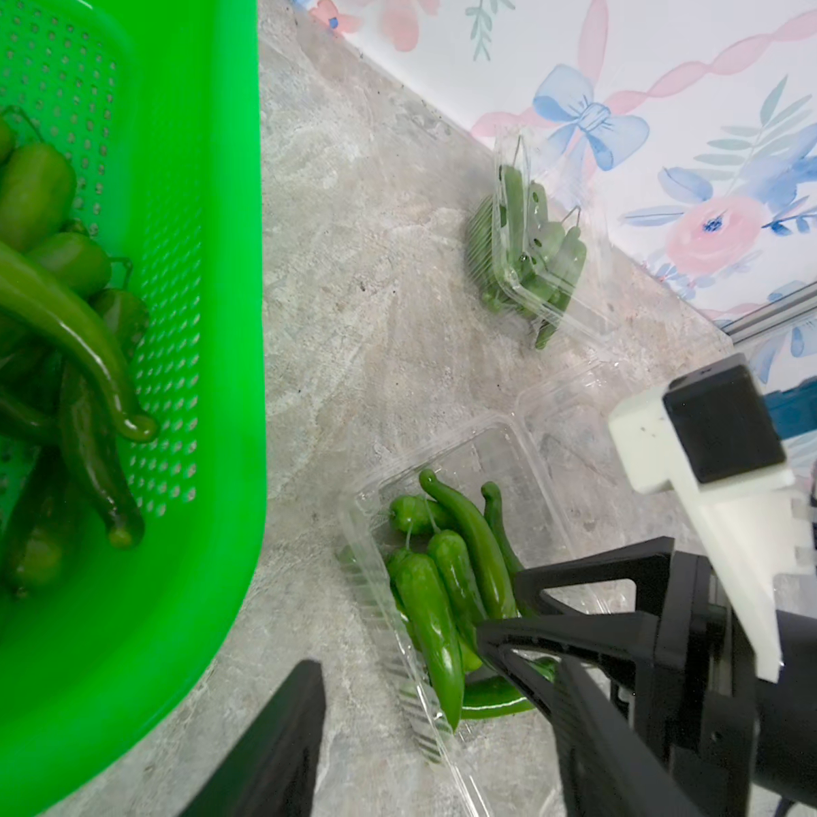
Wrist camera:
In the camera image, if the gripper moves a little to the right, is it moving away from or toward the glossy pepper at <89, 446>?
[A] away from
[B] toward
[A]
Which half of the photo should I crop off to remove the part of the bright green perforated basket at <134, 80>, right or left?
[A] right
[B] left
[B]
